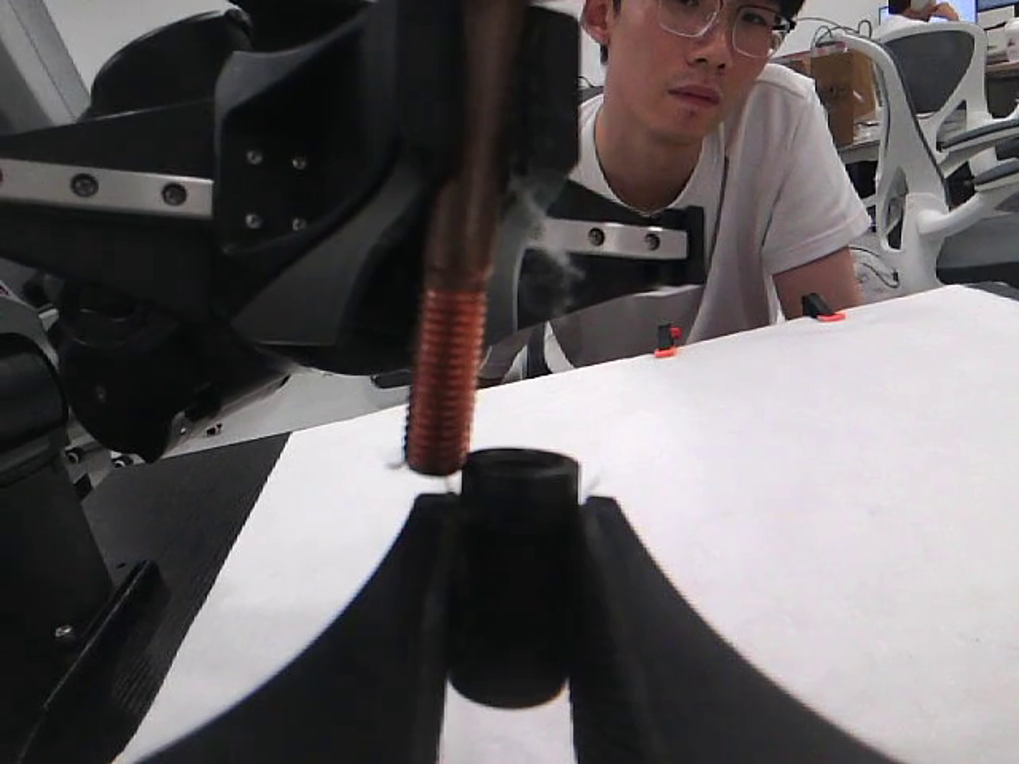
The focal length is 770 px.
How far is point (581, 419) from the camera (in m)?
0.564
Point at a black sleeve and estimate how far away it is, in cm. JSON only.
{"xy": [511, 572], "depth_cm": 10.3}
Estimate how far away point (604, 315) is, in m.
0.760
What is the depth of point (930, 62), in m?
2.682
